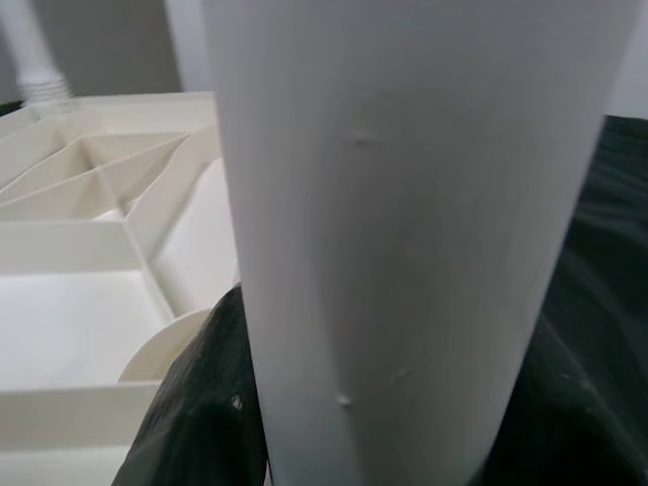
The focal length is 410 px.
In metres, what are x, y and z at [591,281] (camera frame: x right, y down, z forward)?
(0.151, 0.026, 0.231)

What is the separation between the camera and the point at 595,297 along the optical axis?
0.719 ft

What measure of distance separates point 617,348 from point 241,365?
0.642 feet

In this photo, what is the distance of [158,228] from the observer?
27.9 cm

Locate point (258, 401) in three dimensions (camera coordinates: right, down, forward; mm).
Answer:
(-10, 25, 62)

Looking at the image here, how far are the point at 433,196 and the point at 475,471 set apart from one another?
0.134 ft

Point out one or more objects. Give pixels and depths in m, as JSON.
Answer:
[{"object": "leg", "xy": [405, 223], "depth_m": 0.056}]

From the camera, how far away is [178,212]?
11.86 inches

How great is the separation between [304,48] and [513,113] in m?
0.03

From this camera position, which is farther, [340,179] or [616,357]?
[616,357]

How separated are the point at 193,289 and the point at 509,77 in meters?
0.20

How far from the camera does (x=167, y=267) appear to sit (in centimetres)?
23.9

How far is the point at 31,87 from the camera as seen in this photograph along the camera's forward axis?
442 mm

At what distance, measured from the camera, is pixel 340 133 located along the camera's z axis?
0.05 metres

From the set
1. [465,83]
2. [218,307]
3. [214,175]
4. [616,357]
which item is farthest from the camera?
[214,175]

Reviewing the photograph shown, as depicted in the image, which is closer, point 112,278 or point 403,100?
point 403,100

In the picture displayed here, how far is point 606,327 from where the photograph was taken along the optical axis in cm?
19.8

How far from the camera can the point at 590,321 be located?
204 millimetres
